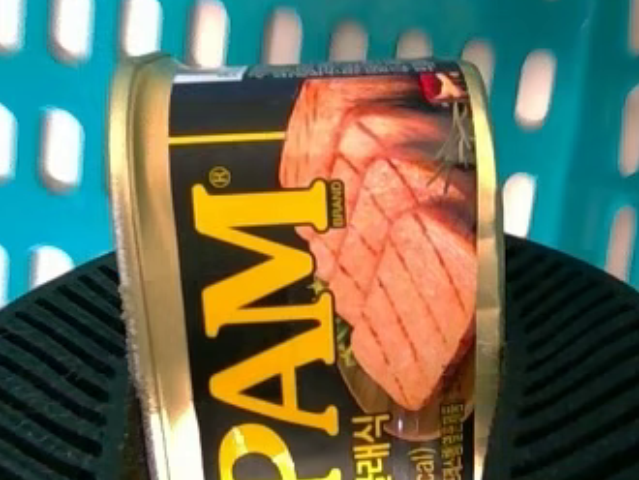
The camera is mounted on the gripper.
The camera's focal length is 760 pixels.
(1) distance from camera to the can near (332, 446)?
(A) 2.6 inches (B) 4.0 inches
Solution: (B)
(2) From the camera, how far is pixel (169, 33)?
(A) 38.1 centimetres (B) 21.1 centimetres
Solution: (B)
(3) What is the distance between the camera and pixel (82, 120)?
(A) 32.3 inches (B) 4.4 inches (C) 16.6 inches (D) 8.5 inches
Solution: (D)
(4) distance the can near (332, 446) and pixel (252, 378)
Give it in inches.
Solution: 0.6 inches
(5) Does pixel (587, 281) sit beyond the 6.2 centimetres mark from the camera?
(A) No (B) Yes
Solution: (B)
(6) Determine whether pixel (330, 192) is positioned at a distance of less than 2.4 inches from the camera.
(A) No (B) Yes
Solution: (A)
